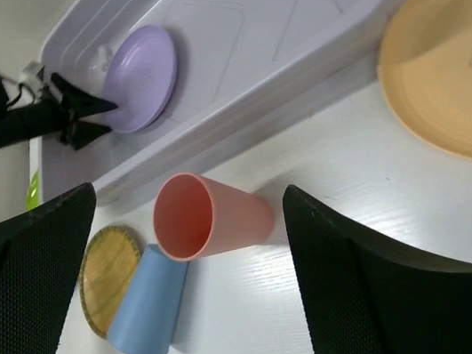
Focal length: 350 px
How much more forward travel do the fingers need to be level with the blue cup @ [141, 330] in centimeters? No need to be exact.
2 cm
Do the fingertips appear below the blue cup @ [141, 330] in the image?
no
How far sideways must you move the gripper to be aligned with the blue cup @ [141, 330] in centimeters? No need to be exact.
7 cm left
